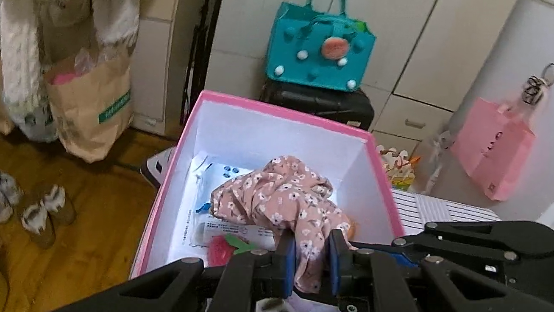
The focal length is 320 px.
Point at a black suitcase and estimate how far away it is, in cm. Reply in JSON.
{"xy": [350, 108], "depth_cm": 96.9}
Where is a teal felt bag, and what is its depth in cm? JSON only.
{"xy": [315, 49], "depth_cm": 86.3}
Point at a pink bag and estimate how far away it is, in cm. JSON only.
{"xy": [494, 143], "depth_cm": 97.2}
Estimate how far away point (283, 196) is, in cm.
16.7
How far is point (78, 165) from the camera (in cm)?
104.2
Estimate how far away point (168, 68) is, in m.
1.117
